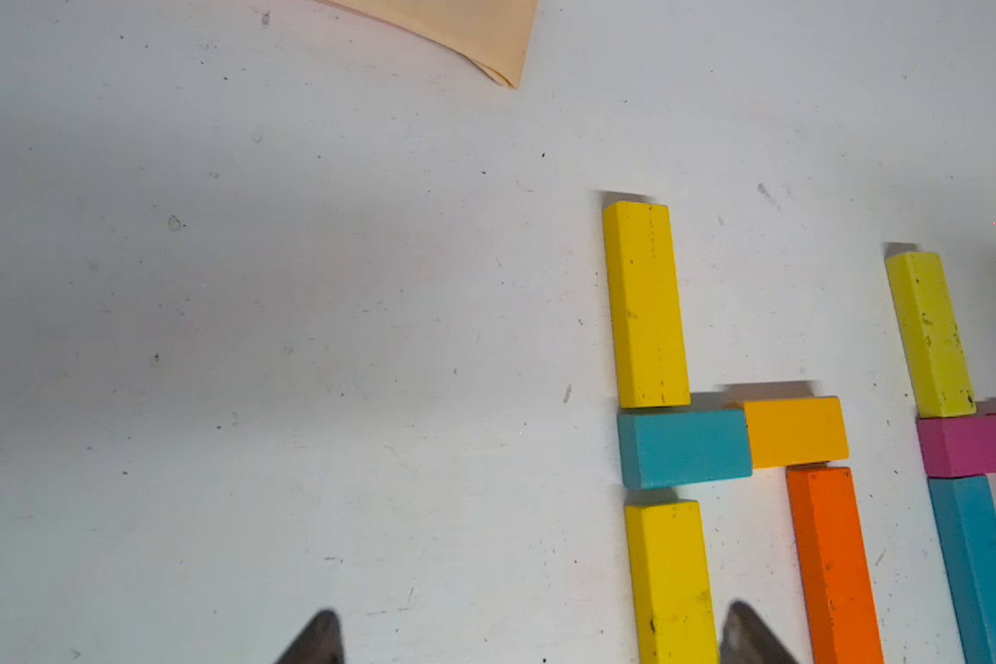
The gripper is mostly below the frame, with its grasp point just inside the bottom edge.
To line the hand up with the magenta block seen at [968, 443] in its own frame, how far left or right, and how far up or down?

24.2 centimetres right, then 12.6 centimetres down

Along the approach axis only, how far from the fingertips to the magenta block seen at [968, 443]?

19.3 centimetres

